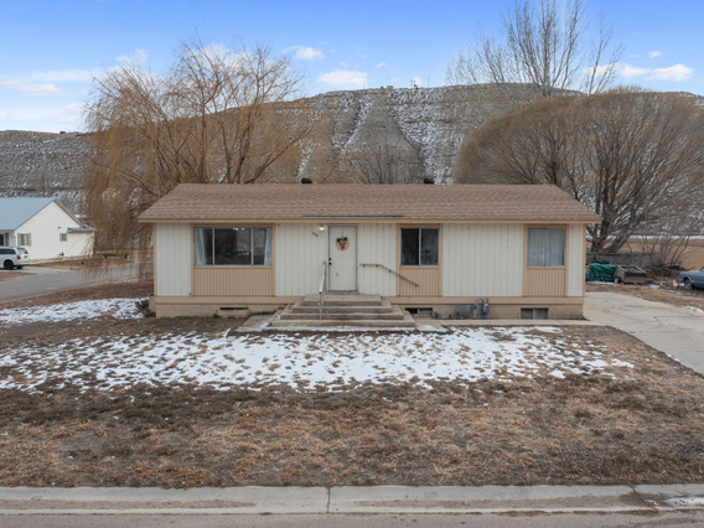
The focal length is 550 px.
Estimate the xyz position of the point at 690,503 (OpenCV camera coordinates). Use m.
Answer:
(3.00, 2.12, 4.78)

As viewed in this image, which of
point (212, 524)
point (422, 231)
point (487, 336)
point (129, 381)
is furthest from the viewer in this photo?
point (422, 231)

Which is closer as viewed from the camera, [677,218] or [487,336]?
[487,336]

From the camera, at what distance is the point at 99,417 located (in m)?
7.04

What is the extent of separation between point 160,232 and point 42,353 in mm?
4584

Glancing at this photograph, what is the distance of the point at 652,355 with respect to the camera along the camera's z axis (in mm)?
10244

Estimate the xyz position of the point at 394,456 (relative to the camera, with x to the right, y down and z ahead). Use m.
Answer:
(0.45, 2.04, 5.77)

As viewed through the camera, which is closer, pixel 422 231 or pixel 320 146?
pixel 422 231

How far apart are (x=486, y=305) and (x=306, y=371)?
6575mm

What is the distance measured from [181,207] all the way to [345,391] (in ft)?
27.8

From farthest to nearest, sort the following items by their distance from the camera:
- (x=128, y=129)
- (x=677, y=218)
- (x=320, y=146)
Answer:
1. (x=677, y=218)
2. (x=320, y=146)
3. (x=128, y=129)

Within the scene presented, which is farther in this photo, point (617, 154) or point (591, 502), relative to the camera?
point (617, 154)

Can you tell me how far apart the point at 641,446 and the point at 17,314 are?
16.2 metres

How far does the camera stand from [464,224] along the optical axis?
14302 millimetres

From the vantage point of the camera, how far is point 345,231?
47.4 ft

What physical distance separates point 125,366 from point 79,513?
16.7 ft

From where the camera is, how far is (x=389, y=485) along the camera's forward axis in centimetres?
514

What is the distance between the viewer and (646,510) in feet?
15.4

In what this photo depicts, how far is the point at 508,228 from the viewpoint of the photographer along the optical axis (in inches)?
561

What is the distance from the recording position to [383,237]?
47.3 ft

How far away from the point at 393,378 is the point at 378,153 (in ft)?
105

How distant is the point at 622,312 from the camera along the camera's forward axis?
14.8 m

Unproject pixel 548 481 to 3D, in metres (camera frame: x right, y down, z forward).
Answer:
(1.88, 2.08, 5.19)
